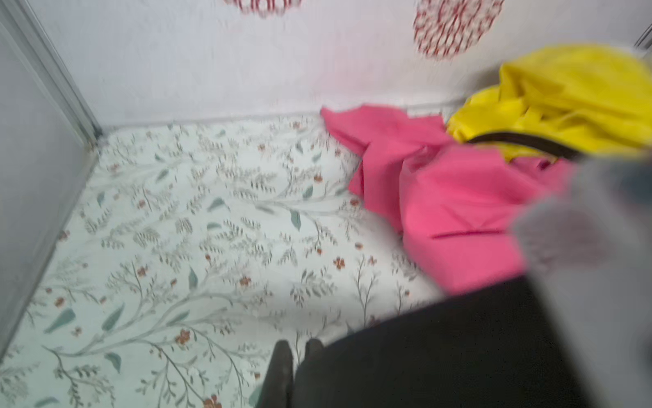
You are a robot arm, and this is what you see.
### How much greater is the camera distance to pixel (589, 92) than to pixel (141, 326)?
~5.2 inches

### Would you say pixel (248, 300) sits under 7 inches away from the camera?
Nope

### how far apart pixel (35, 145) and pixel (8, 292)
~8.3 inches

### Depth reading at pixel (8, 292)?
~13.4 inches

### depth of pixel (35, 145)
~15.6 inches

### What's the spatial distance between pixel (141, 326) and pixel (248, 300)?
~4.9 inches

### I need the actual distance from pixel (62, 244) to pixel (167, 351), not the on-screen one.
~9.0 inches

### Distance of pixel (167, 351) from the lens?
~11.6 inches

